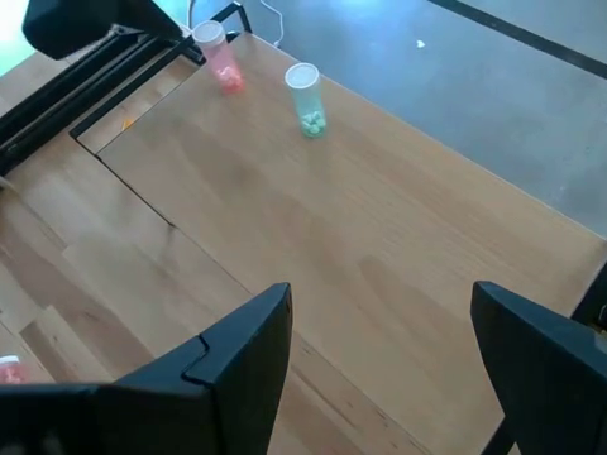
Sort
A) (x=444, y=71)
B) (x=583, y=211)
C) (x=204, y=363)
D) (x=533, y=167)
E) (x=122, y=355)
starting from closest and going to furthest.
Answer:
(x=204, y=363), (x=122, y=355), (x=583, y=211), (x=533, y=167), (x=444, y=71)

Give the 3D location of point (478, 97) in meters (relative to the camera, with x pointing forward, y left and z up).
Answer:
(1.541, -0.684, 0.507)

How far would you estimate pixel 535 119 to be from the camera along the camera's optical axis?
1.45 m

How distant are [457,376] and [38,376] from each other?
0.45 m

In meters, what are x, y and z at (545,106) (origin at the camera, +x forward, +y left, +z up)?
(1.470, -0.920, 0.461)

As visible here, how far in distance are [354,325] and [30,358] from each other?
40.1 cm

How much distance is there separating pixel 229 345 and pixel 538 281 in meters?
0.27

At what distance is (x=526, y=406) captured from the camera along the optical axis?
0.08 metres

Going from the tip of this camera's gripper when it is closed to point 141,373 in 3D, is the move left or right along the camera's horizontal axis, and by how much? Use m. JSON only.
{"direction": "left", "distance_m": 0.047}

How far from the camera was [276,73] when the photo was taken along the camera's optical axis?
0.41 m

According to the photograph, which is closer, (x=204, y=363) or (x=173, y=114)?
(x=204, y=363)

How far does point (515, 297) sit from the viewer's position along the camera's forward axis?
0.292ft

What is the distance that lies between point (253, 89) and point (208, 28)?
0.217ft

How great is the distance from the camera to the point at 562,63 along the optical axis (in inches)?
60.76

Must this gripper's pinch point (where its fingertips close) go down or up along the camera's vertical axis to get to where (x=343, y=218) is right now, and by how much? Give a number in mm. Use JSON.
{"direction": "up", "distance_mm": 26}

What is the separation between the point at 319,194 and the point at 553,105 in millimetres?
1526

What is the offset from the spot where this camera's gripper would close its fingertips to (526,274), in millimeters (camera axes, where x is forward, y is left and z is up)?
(174, -138, -15)

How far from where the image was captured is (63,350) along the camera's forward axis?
1.603 ft

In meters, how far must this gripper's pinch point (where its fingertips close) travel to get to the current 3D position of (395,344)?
0.19

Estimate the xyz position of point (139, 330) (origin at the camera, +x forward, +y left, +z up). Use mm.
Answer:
(483, 182, -116)

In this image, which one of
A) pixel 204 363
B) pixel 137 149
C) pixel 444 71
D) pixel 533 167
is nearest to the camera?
pixel 204 363

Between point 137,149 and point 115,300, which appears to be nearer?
point 137,149

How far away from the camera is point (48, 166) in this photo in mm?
615

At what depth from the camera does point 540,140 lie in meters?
1.41

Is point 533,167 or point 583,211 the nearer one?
point 583,211

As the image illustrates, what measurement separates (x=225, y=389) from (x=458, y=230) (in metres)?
0.28

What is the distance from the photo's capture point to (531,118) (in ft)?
4.79
